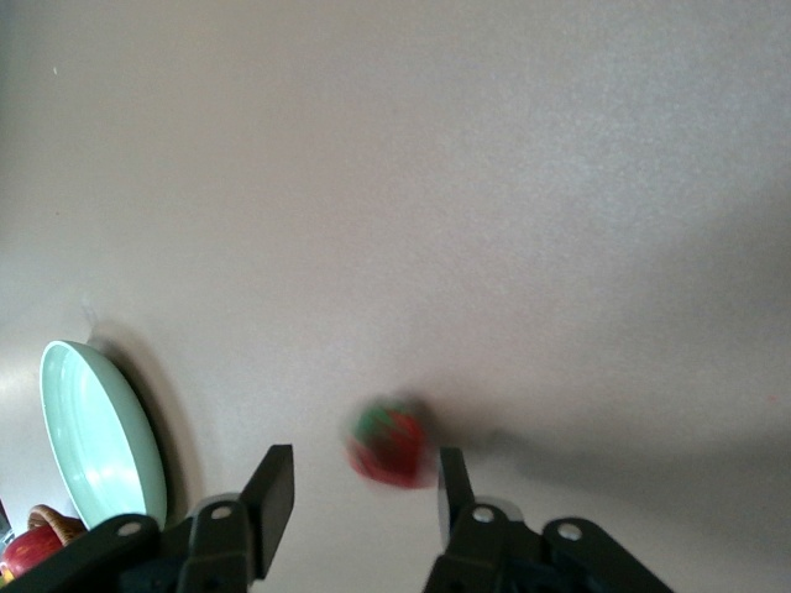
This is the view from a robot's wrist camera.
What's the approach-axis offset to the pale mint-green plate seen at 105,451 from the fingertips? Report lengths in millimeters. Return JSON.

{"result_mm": 245}

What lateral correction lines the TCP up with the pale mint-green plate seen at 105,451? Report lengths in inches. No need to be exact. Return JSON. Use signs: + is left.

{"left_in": 10}

